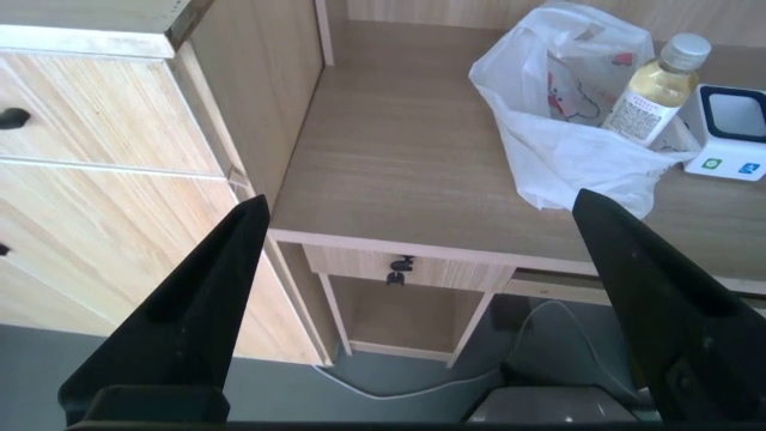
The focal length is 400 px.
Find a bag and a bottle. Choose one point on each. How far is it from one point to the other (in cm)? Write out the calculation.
Bag: pixel (552, 76), depth ≈ 61.4 cm
Bottle: pixel (663, 83), depth ≈ 41.9 cm
Difference in the image plane ≈ 8.7 cm
Depth difference = 61.4 - 41.9 = 19.5 cm
Distance = √(difference in the image plane² + depth difference²) = √(8.7² + 19.5²) = 21.4 cm
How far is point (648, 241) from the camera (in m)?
0.097
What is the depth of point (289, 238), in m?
0.489
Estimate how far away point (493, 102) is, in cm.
50.8
